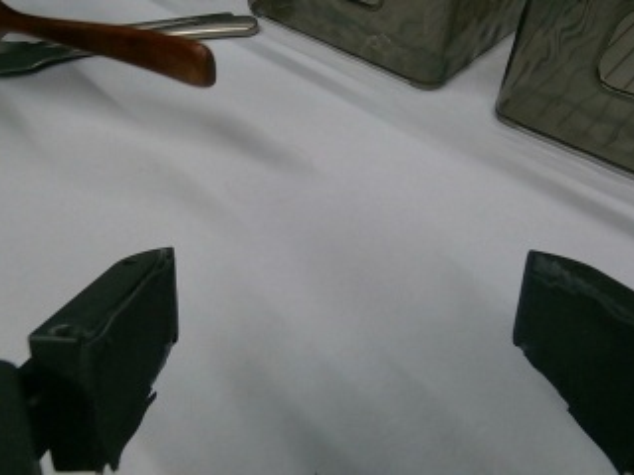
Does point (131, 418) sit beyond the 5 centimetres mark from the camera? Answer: Yes
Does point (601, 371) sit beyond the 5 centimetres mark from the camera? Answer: Yes
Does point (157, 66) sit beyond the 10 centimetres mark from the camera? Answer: Yes
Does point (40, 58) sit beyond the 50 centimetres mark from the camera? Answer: No
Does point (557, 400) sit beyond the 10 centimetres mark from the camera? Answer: Yes
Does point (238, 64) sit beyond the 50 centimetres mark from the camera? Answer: No
